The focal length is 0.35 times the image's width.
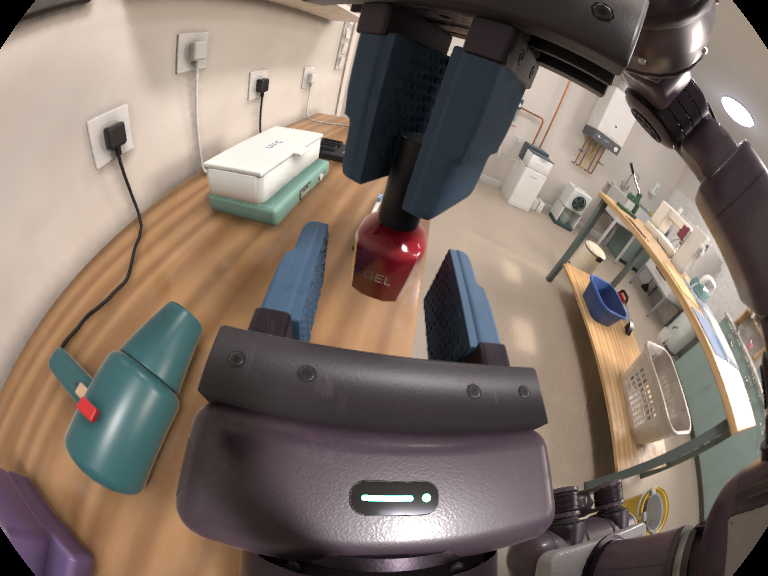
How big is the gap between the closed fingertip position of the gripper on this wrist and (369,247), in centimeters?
2.7

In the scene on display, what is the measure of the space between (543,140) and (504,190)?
830mm

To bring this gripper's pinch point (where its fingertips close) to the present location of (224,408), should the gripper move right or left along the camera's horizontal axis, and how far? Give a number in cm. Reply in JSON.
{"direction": "left", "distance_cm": 3.4}

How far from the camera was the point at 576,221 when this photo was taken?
2.833 metres

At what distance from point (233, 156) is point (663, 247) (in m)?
2.250

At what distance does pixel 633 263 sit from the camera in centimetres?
160.8

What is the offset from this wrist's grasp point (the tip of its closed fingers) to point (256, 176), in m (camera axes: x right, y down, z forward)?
(-0.186, -0.153, 0.216)

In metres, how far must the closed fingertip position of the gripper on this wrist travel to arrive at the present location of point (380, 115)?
0.072

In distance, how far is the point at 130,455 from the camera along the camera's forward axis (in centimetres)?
11.1

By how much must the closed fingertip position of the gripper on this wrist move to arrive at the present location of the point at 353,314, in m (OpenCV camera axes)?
(-0.036, 0.043, 0.201)

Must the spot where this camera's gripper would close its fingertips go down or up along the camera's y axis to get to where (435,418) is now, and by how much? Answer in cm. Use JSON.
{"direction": "down", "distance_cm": 4.2}

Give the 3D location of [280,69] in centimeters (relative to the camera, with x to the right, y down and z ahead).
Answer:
(-31.1, -65.6, 59.2)

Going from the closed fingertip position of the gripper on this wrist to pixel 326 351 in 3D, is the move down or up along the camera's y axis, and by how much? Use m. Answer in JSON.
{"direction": "down", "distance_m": 0.026}

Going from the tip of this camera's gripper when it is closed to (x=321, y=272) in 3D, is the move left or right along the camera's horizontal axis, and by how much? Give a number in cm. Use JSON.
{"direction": "left", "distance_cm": 2.7}

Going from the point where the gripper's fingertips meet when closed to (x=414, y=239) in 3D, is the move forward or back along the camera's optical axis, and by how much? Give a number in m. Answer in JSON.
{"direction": "back", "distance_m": 0.024}

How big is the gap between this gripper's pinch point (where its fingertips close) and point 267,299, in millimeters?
64

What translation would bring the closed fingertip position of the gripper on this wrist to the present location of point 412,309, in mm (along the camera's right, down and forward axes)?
(39, 39, 228)

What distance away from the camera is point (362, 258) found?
0.110 meters

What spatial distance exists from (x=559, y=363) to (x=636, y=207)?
48.11 inches

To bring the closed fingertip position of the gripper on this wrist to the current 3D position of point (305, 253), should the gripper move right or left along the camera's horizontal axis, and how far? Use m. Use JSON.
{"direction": "left", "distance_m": 0.028}
